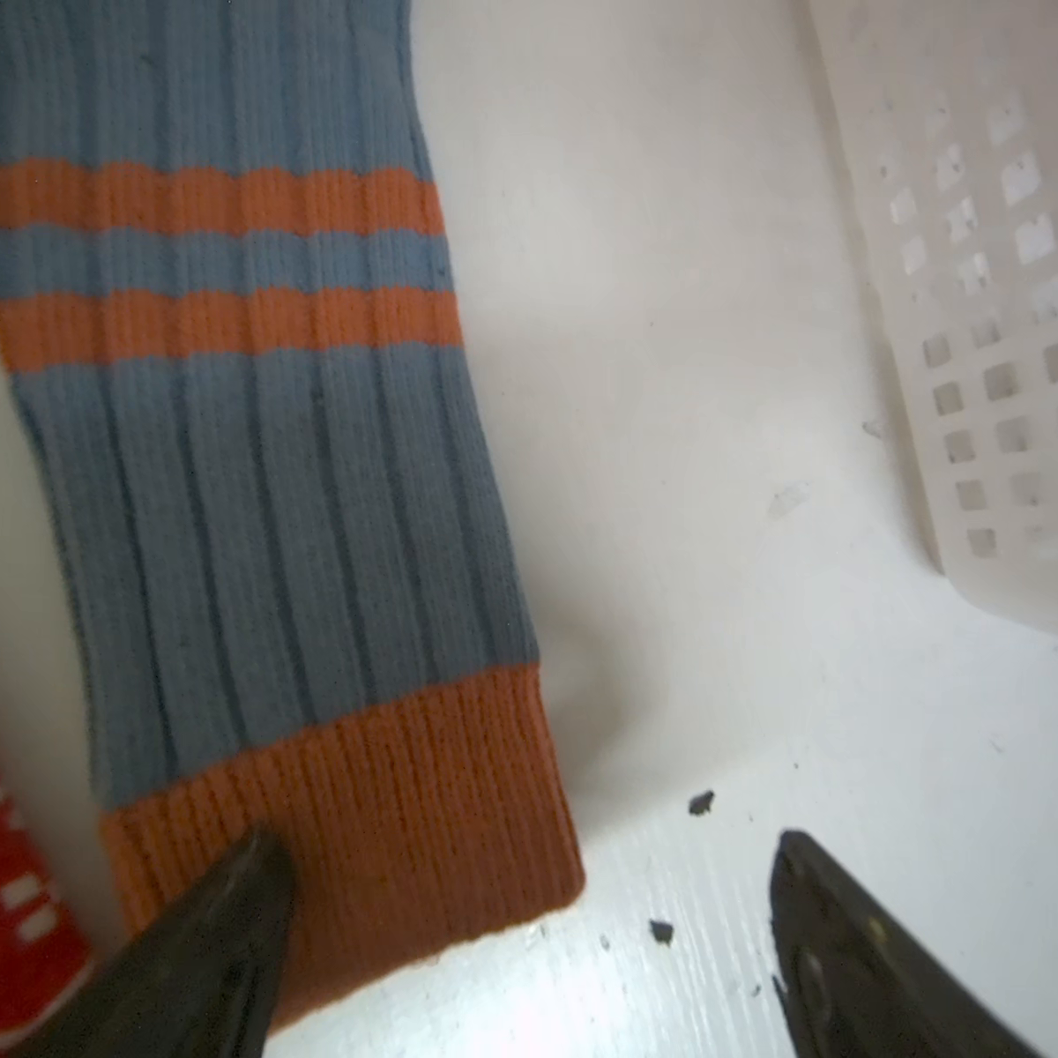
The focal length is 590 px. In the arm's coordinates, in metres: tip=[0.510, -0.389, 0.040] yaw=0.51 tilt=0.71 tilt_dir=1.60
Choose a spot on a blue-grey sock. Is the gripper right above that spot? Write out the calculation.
Blue-grey sock: pixel (249, 457)
Where the gripper would land: (513, 845)
Error right in the picture ≈ -0.044 m
Error up in the picture ≈ 0.060 m
Picture right, in the arm's axes = (cos(yaw), sin(yaw)) = (cos(0.51), sin(0.51)) = (0.873, 0.488)
Picture up, in the arm's axes = (-sin(yaw), cos(yaw)) = (-0.488, 0.873)
Move = error right × picture right + error up × picture up = -0.044 × (0.873, 0.488) + 0.060 × (-0.488, 0.873) = (-0.068, 0.031) m
New position = tip + move = (0.510, -0.389) + (-0.068, 0.031) = (0.442, -0.358) m
Distance to move = √((-0.068)² + 0.031²) = 0.075 m
Lined up (within 0.02 m)? 0.075 ≥ 0.02, so no
